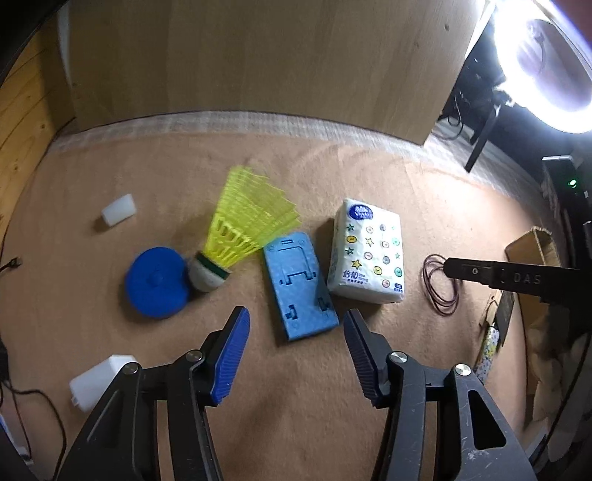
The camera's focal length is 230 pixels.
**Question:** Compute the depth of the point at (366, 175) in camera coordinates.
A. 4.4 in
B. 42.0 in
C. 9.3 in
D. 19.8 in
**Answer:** C.

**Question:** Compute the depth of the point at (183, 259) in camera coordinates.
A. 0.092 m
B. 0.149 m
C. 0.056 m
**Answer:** B.

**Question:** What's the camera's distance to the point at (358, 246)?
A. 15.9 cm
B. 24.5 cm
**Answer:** A.

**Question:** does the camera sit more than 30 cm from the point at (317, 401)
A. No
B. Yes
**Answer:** A.

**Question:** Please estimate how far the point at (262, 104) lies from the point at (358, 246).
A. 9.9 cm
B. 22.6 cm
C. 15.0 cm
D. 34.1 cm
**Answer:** B.

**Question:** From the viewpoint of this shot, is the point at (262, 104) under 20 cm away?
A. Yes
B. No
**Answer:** B.

